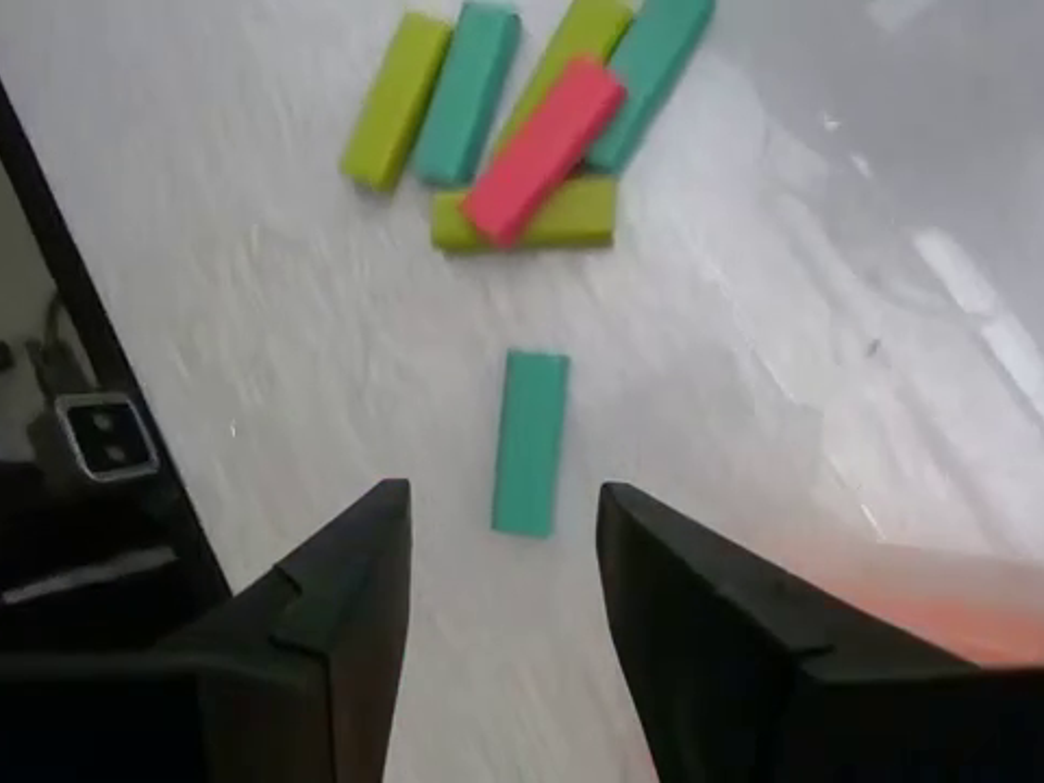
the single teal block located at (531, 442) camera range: 29 cm
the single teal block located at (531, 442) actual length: 8 cm
